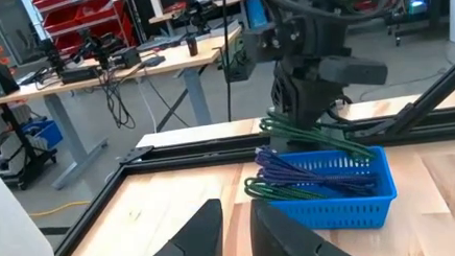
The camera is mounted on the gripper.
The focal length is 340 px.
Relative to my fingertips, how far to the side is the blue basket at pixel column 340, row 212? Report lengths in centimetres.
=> right: 15
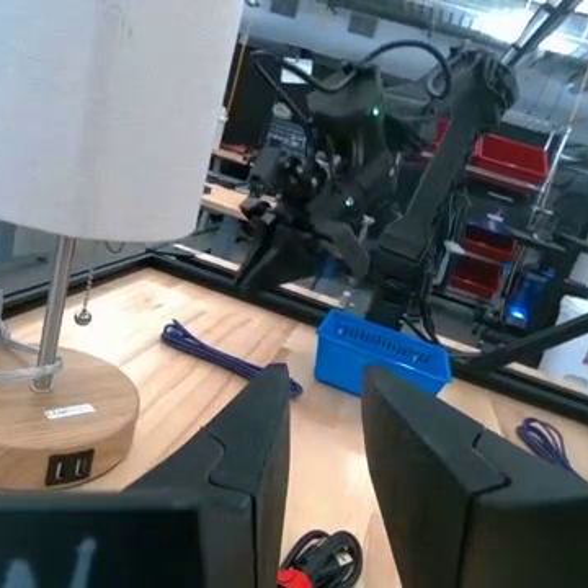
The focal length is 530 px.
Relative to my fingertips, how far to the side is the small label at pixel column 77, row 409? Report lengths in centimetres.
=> left: 15
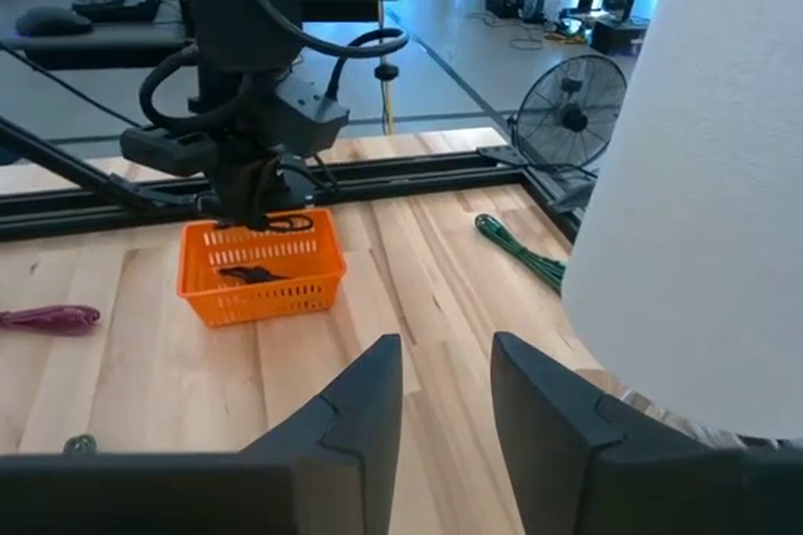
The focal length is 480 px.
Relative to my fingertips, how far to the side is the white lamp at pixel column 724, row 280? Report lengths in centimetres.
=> right: 11
